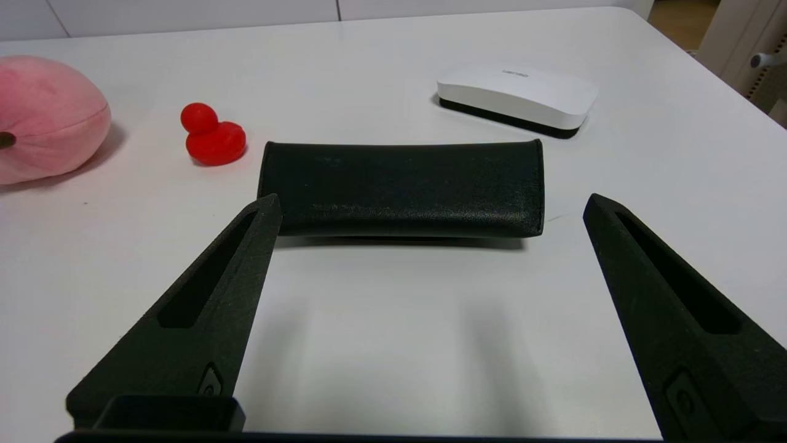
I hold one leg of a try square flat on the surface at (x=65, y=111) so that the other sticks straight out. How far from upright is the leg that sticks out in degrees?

52

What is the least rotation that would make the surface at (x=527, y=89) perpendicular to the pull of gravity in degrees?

3

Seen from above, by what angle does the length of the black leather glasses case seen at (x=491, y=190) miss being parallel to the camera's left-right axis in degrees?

4

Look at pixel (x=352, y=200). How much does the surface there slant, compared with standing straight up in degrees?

64

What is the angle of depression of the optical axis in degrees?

44

